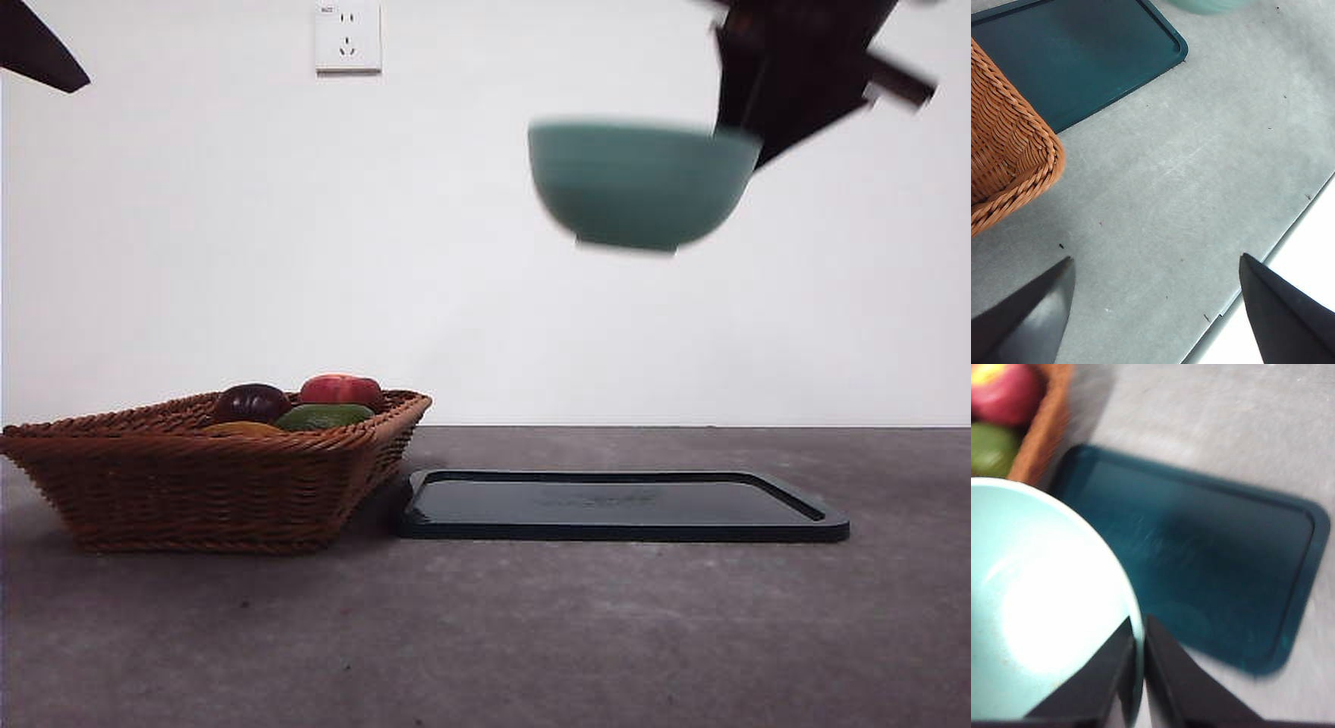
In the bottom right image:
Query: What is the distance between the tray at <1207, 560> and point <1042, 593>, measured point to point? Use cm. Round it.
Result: around 18 cm
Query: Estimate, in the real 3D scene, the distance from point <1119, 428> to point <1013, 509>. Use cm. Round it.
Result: around 25 cm
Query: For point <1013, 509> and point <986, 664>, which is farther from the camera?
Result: point <986, 664>
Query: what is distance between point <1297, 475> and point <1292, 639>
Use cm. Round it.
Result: around 15 cm
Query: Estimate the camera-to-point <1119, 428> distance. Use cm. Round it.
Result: around 37 cm
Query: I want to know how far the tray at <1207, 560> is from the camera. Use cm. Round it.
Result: around 31 cm
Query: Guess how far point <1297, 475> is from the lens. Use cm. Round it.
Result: around 32 cm
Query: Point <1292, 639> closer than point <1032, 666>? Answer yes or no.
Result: no
